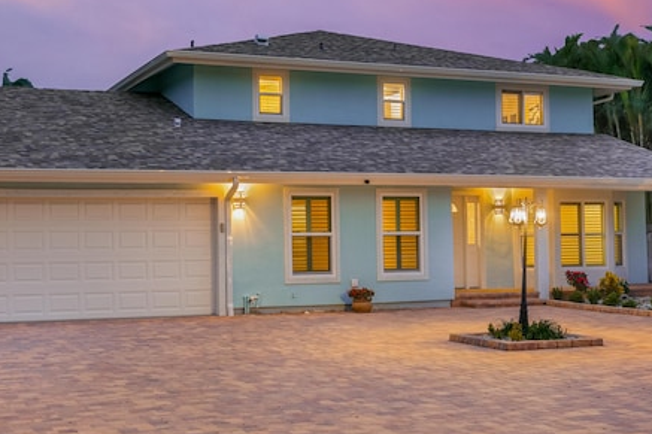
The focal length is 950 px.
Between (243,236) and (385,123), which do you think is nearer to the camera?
(243,236)

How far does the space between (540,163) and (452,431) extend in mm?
13437

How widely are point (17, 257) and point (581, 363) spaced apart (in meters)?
9.56

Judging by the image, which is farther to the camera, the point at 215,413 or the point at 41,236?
the point at 41,236

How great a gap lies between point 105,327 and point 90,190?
2.53m

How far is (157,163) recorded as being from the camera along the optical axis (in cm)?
1669

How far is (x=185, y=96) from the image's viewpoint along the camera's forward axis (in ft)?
65.7

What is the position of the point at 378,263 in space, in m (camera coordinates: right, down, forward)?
(1.02, 0.91, 18.80)

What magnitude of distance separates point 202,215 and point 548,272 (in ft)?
24.7

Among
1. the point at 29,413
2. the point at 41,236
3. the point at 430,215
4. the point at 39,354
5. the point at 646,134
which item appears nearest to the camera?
the point at 29,413

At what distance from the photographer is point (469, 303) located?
1931 cm

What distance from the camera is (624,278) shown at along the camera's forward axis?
21616mm

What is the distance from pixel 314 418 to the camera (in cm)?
818

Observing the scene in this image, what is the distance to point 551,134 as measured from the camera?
2294cm

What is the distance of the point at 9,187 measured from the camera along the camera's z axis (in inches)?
631

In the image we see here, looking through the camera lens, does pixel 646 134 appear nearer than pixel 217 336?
No

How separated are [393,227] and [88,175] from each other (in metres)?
6.20

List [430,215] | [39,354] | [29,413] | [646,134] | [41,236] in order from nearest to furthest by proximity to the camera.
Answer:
[29,413] < [39,354] < [41,236] < [430,215] < [646,134]

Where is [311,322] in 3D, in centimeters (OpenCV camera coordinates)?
(-26, 180, 1630)

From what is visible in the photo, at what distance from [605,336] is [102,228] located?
858 cm

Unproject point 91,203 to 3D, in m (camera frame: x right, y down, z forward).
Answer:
(-4.12, -0.24, 16.71)

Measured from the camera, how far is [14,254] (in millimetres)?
16123

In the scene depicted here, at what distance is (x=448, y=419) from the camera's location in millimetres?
8136
